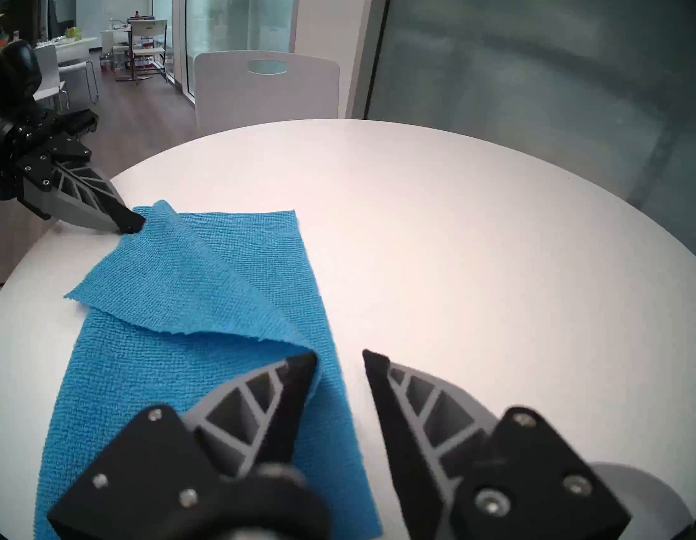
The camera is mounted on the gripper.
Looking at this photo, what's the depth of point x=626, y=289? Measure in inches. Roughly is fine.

Somewhere near 11 in.

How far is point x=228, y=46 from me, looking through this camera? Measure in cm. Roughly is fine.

I'd say 218 cm.

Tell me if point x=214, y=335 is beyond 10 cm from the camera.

Yes

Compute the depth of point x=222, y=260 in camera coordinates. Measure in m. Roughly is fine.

That's 0.20 m.

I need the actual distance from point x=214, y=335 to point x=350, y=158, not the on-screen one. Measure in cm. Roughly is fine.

Somewhere around 31 cm.

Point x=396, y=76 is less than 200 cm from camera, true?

Yes

